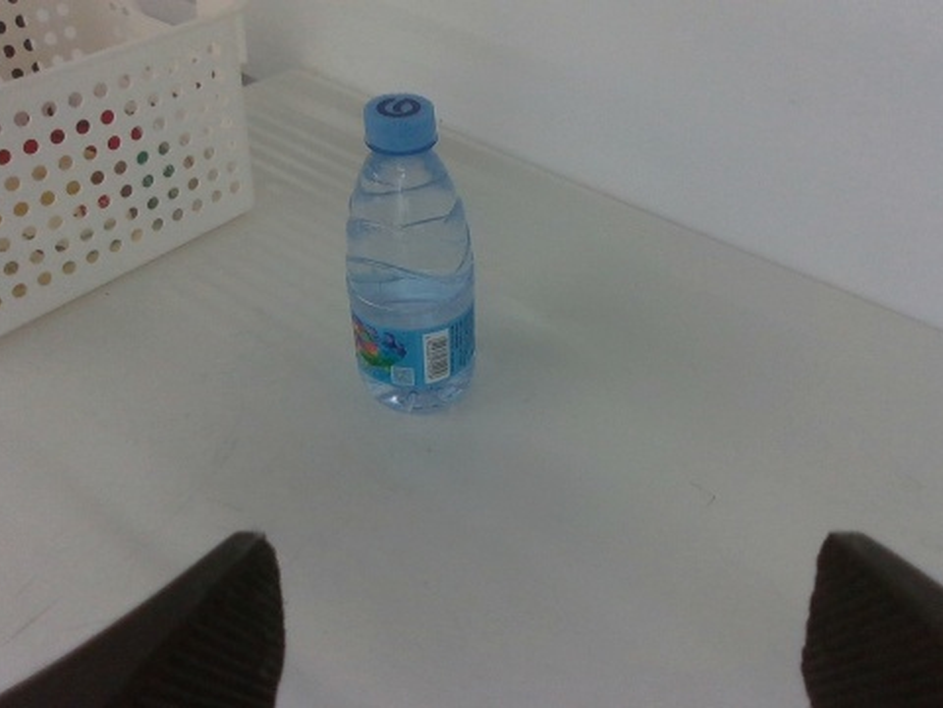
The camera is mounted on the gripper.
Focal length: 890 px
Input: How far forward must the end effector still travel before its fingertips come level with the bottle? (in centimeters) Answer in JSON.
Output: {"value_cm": 30.3}
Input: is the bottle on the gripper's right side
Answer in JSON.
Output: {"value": false}
